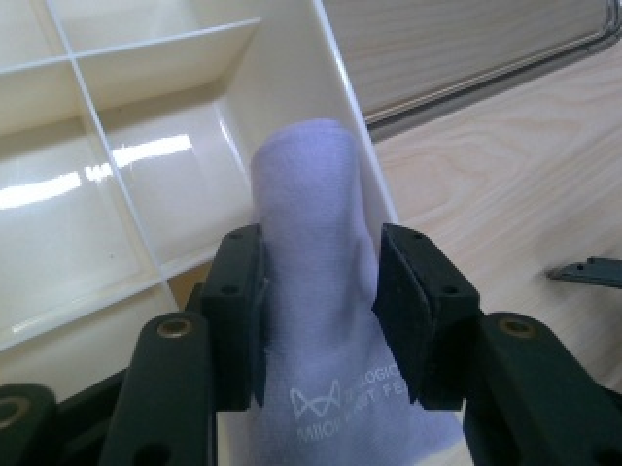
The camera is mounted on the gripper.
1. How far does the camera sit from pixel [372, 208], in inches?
About 4.0 inches
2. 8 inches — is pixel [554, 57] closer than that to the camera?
Nope
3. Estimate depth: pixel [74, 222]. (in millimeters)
About 144 millimeters
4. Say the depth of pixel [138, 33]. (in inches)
About 6.2 inches
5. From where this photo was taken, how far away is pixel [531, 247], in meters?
About 0.257 meters
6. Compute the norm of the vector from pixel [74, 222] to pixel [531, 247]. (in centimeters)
About 24.2 centimeters
